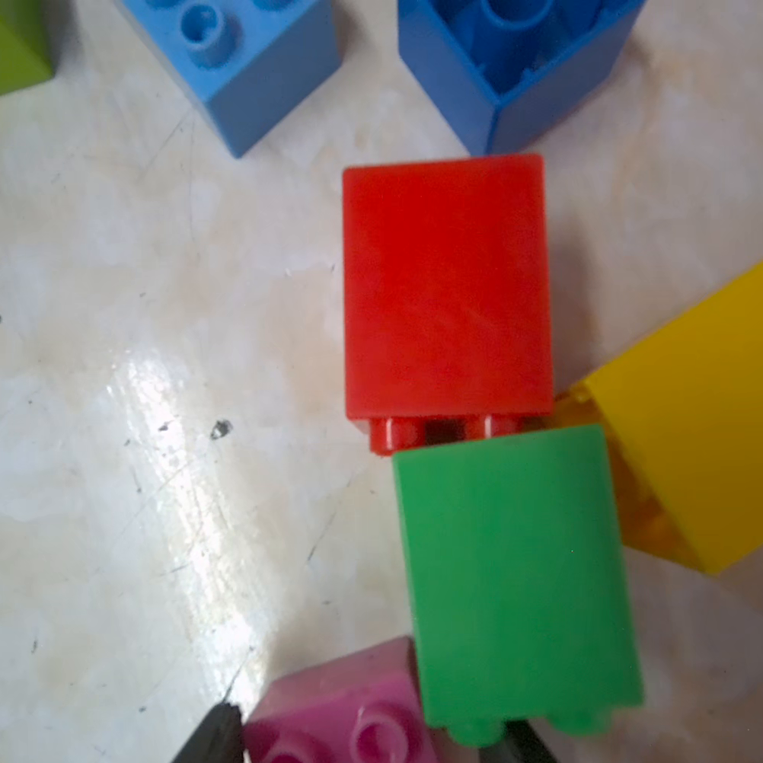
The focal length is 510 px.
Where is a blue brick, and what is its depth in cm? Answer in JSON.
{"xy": [250, 55], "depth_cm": 9.9}
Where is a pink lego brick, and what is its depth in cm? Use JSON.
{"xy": [341, 750], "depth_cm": 8.9}
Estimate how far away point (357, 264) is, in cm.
8.1
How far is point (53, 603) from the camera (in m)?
0.116
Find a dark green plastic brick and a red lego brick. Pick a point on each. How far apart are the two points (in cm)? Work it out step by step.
Dark green plastic brick: pixel (509, 515), depth ≈ 7.6 cm
Red lego brick: pixel (448, 302), depth ≈ 7.9 cm
Gap in the image plane ≈ 3.2 cm
Depth gap = 7.9 − 7.6 = 0.3 cm
Straight-line distance = √(gap in the image plane² + depth gap²) = √(3.2² + 0.3²) = 3.2 cm
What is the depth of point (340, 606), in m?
0.109
